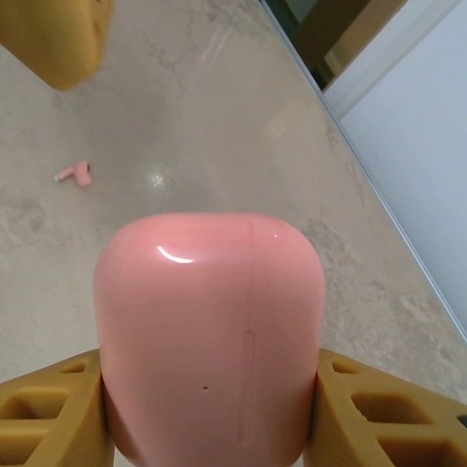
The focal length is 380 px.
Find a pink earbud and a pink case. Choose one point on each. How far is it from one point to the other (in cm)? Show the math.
Pink earbud: pixel (79, 169), depth ≈ 34.0 cm
Pink case: pixel (208, 299), depth ≈ 6.5 cm
Gap in the image plane ≈ 13.2 cm
Depth gap = 34.0 - 6.5 = 27.5 cm
Total distance = √(gap in the image plane² + depth gap²) = √(13.2² + 27.5²) = 30.5 cm
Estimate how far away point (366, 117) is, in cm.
66.1
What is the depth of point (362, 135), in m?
0.67
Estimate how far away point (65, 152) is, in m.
0.35
